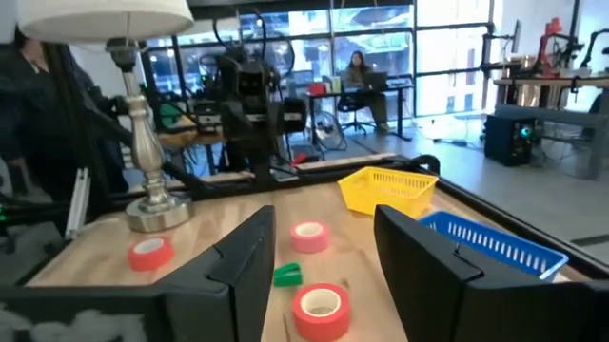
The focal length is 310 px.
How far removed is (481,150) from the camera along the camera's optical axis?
3.690m

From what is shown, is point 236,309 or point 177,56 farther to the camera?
point 177,56

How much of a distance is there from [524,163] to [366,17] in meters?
2.577

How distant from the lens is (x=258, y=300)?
8.2 cm

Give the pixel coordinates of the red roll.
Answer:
[319, 309]

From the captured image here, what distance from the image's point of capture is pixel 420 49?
13.706 feet

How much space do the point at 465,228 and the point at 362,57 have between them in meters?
4.084

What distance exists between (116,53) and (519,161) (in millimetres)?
3607

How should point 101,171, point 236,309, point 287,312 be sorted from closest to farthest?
1. point 236,309
2. point 287,312
3. point 101,171

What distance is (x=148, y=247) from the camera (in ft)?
1.550

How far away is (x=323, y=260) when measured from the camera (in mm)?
443

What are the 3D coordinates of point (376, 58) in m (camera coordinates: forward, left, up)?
(4.158, -0.995, 1.500)

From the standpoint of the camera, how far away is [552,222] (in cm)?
204.3

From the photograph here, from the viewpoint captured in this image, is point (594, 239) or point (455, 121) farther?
point (455, 121)

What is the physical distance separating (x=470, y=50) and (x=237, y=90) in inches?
182.73

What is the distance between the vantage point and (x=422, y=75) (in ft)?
14.001

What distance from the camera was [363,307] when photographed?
349 millimetres

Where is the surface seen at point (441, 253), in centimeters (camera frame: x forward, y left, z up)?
(7.4, -3.3, -2.0)
